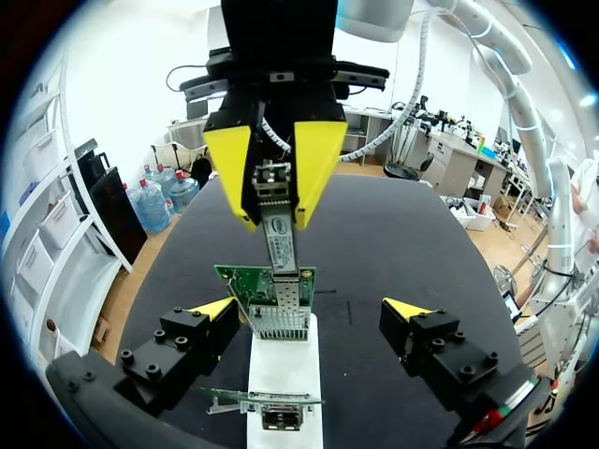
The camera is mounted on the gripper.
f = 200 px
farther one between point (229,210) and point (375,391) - Point (229,210).
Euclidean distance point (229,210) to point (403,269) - 14.4 inches.
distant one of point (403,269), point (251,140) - Point (403,269).
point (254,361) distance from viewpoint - 6.9 inches.
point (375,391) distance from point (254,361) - 5.7 inches.
